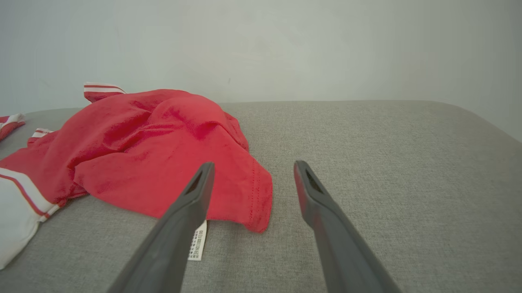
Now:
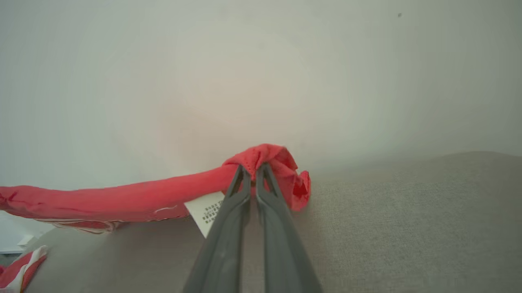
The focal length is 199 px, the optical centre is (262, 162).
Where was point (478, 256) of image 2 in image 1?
[415, 133]
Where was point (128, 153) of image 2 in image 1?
[117, 40]
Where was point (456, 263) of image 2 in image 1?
[399, 134]
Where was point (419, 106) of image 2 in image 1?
[394, 60]
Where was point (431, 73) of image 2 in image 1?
[410, 32]
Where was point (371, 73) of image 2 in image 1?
[367, 18]
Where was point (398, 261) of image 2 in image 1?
[360, 130]
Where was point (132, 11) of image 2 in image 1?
out of view
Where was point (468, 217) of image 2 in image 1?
[412, 119]
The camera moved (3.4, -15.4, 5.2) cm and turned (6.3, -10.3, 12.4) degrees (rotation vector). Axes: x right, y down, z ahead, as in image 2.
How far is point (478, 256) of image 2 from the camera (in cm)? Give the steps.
Match in image 1: (415, 133)
Lens distortion: too large to triangulate
Depth by eye ≈ 18.1 cm
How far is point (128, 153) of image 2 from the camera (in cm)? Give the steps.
Match in image 1: (117, 40)
Lens distortion: too large to triangulate
Depth by eye ≈ 53.7 cm
